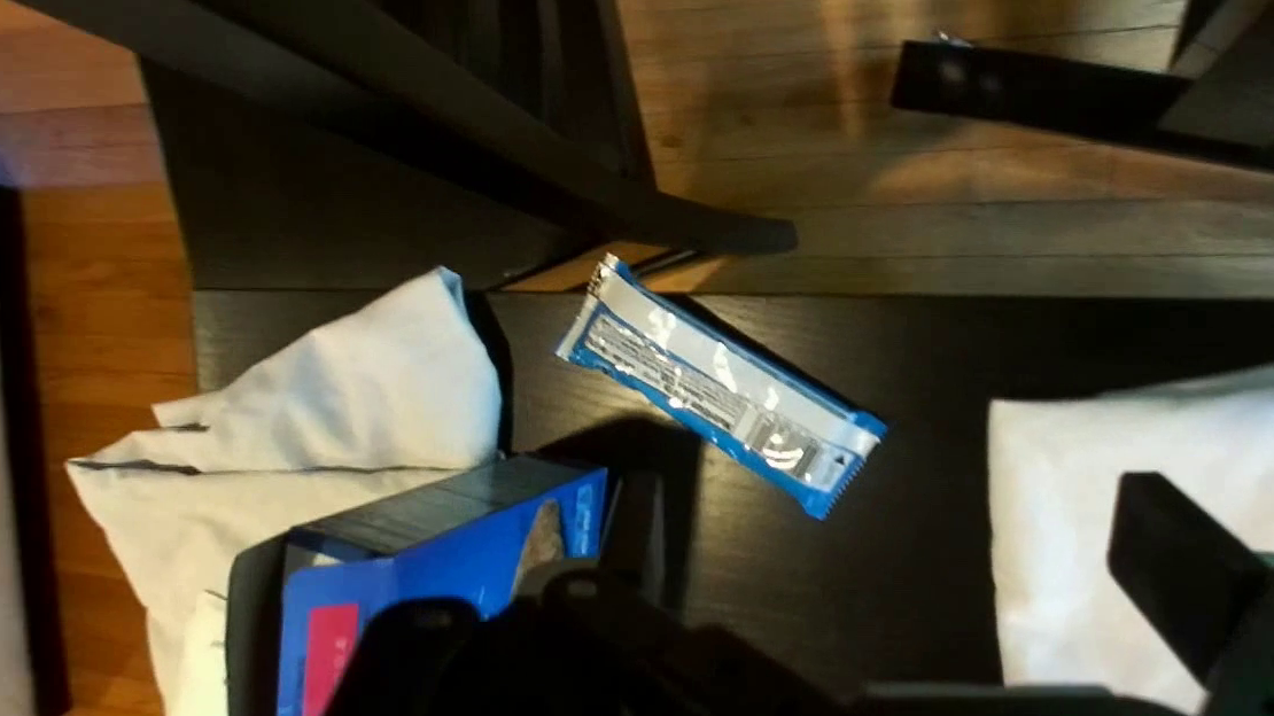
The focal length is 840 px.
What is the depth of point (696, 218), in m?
0.776
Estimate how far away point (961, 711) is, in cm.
9.3
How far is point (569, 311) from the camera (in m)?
0.392
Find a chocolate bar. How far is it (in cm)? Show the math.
Position in the image: (720, 389)
Endpoints: (584, 302), (856, 474)
Size in the image = √((856 - 584)² + (474 - 302)²) = 322 px
Real size ≈ 14.3 cm
Distance from the camera = focal length × real size / size in the image = 840 × 14.3 / 322 = 37.3 cm
